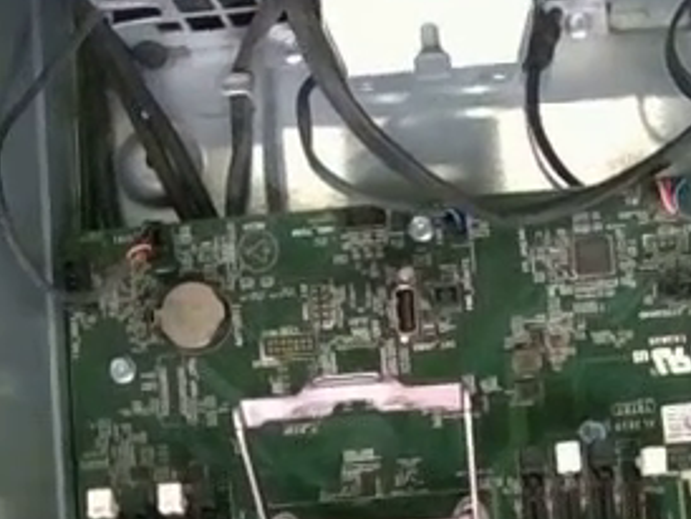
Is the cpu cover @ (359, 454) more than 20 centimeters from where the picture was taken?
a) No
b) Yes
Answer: b
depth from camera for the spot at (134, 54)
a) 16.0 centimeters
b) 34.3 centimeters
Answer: b
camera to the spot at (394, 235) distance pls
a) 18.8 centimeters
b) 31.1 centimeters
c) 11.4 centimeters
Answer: b
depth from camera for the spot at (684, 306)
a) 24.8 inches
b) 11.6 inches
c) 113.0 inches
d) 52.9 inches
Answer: b
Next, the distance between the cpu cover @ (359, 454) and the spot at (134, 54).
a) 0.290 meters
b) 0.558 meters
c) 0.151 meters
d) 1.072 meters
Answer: c
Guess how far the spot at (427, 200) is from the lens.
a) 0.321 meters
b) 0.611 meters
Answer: a
